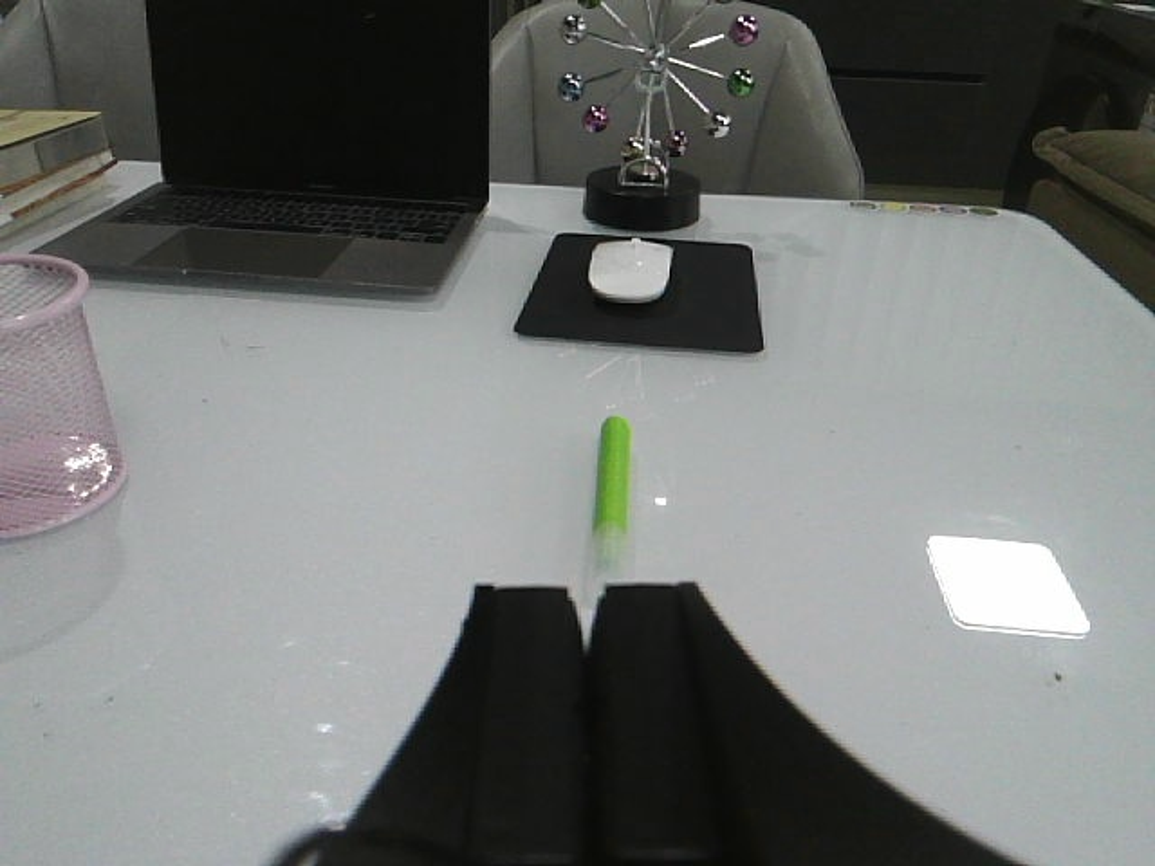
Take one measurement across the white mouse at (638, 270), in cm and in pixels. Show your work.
Physical size ≈ 5.6 cm
Opposite edges: (591, 263), (668, 276)
Size in pixels = √((668 - 591)² + (276 - 263)²) = 78 px
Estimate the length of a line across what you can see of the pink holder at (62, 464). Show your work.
Physical size ≈ 11.8 cm
Opposite edges: (63, 260), (63, 522)
Size in pixels = 522 - 260 = 262 px
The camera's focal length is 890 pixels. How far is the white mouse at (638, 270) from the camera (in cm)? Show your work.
Depth = focal length × physical size / size in pixels = 890 × 5.6 / 78 = 63.9 cm
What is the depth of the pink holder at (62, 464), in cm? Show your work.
Depth = focal length × physical size / size in pixels = 890 × 11.8 / 262 = 40.1 cm
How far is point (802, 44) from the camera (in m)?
0.973
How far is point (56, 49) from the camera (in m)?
1.125
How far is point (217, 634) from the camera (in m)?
0.345
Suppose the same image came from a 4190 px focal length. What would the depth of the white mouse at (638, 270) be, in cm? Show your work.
Depth = focal length × physical size / size in pixels = 4190 × 5.6 / 78 = 300.8 cm
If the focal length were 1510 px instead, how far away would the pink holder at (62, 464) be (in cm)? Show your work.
Depth = focal length × physical size / size in pixels = 1510 × 11.8 / 262 = 68.0 cm
